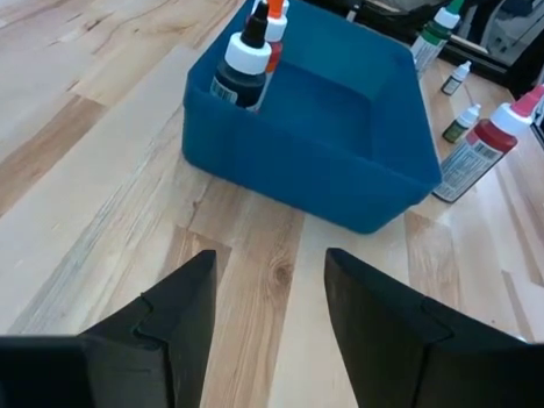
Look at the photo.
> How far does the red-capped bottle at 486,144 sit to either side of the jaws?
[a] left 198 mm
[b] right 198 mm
b
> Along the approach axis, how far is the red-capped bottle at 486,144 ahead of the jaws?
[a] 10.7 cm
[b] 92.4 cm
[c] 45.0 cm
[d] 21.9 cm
d
